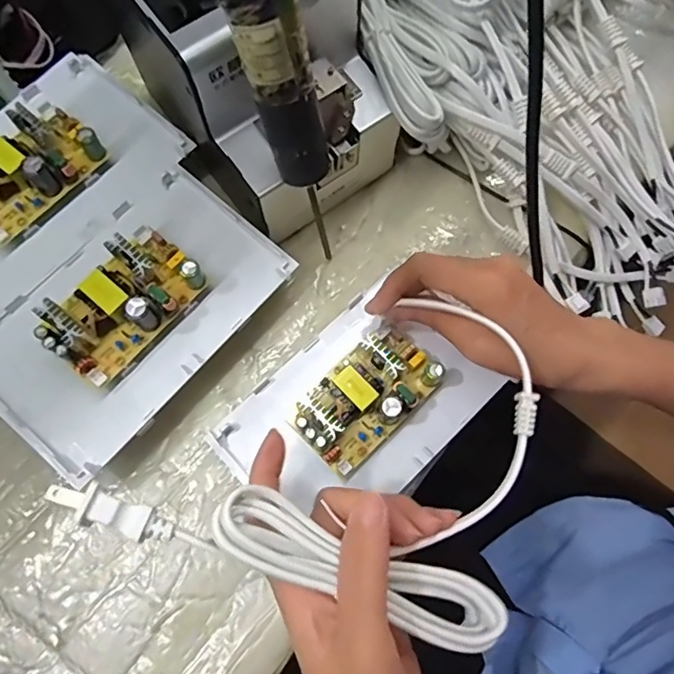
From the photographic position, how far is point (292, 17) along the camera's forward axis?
26.0 cm

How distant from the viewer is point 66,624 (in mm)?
341

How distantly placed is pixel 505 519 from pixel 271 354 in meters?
0.758

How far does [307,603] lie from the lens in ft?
0.777

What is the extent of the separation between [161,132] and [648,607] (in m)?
0.507

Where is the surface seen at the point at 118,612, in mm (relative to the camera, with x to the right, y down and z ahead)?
(-140, 176, 342)

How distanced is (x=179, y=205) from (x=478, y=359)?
0.232 m

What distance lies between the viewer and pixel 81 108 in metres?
0.401

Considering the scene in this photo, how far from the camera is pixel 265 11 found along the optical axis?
0.250 m

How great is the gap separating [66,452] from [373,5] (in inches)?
14.19

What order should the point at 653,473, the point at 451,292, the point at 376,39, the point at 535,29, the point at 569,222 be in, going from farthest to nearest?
the point at 653,473
the point at 569,222
the point at 376,39
the point at 451,292
the point at 535,29

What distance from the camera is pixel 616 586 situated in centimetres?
42.2

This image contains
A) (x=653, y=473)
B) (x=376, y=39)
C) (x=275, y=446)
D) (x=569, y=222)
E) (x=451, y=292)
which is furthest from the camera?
(x=653, y=473)

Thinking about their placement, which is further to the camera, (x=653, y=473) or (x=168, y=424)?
(x=653, y=473)

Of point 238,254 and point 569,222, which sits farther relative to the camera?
point 569,222

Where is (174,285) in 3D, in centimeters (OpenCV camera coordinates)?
(-10.7, -3.4, 35.0)

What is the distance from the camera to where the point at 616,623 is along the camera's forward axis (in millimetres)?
400

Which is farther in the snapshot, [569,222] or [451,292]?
[569,222]

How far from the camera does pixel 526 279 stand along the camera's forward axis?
1.052ft

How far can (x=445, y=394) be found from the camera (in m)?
0.382

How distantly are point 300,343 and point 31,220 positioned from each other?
7.99 inches

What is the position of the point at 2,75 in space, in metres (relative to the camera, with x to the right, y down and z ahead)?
(-0.265, -0.207, 0.422)

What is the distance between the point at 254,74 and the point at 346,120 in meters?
0.093
